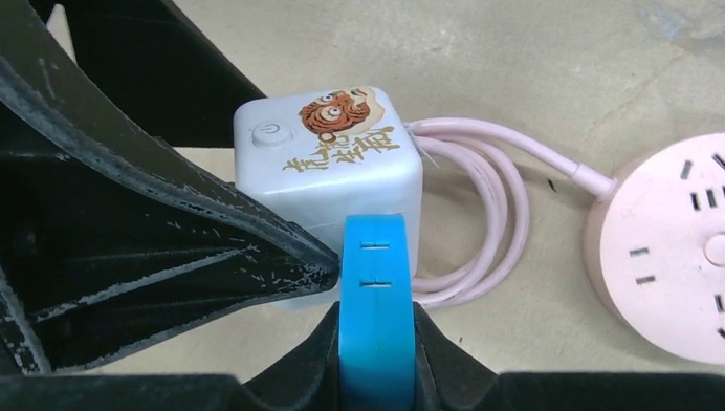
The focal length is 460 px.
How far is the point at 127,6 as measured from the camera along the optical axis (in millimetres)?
148

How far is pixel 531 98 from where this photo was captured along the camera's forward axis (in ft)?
0.791

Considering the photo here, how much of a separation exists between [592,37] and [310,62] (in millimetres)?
158

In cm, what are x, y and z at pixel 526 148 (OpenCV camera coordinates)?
(8.2, -2.8, 22.4)

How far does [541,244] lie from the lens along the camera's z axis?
0.237m

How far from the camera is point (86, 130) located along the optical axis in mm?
79

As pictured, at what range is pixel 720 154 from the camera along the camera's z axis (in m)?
0.191

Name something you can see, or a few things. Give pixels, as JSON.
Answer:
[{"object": "coiled pink cable", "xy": [492, 212]}]

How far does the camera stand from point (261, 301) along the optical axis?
0.137 m

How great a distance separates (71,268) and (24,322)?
0.58 inches

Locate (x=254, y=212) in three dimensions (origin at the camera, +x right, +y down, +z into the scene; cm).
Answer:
(-2.7, 0.2, 11.8)

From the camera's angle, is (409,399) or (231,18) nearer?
(409,399)

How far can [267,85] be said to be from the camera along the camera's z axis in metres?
0.291

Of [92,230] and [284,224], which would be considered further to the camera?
[284,224]

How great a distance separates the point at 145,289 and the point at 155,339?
0.014m

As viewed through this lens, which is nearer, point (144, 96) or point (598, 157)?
point (144, 96)

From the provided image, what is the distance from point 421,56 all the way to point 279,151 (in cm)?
15.1

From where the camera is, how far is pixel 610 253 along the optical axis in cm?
20.2
